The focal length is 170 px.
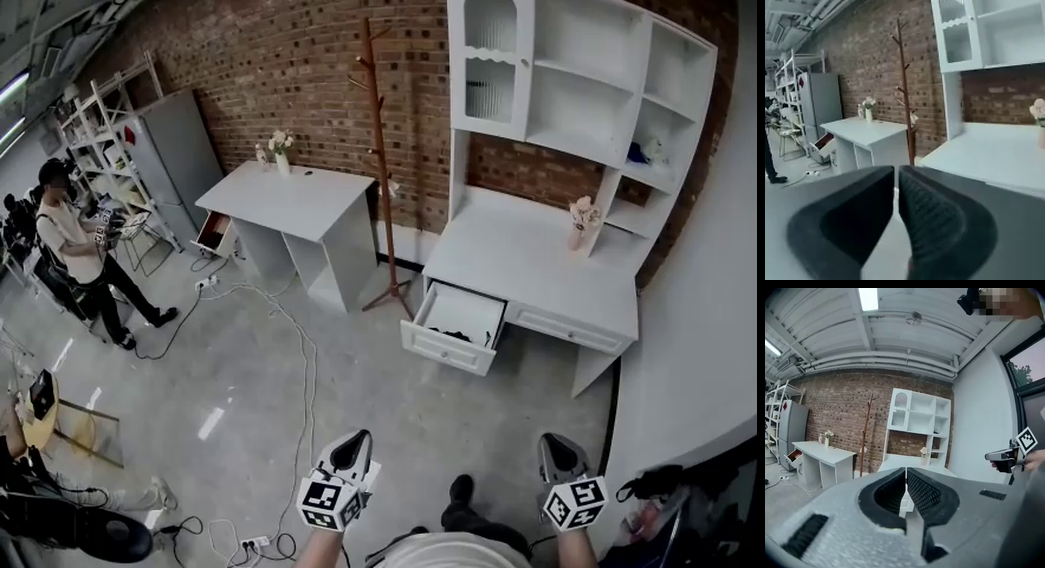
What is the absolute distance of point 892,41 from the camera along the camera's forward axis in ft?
5.247

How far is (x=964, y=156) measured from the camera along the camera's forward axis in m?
0.995

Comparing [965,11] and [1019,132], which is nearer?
[965,11]

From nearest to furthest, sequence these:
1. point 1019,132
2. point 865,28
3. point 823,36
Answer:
point 1019,132 < point 865,28 < point 823,36

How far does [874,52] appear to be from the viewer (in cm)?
182.9

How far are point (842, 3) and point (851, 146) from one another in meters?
1.996

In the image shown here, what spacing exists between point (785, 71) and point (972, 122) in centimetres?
365.8

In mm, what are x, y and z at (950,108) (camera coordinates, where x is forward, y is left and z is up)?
(1185, -331, 222)

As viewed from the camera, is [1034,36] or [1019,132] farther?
[1019,132]

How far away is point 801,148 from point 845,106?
1.510 metres

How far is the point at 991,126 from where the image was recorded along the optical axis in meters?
1.203

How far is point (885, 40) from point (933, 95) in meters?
0.885

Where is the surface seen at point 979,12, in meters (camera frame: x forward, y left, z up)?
(0.810, -0.498, 0.773)

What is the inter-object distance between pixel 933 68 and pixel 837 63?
1892 millimetres

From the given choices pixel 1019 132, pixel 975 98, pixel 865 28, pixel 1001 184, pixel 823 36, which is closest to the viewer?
pixel 1001 184

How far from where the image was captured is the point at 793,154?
119.47 inches

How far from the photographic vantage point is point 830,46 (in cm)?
248.5

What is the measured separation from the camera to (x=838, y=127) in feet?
6.566

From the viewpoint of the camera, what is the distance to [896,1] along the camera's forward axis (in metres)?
1.370

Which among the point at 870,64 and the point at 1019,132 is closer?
the point at 1019,132

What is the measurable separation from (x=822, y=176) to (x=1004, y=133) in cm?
226.3

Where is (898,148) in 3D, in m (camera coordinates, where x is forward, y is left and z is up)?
(1.697, 0.065, -0.089)

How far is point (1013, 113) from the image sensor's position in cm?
113.3
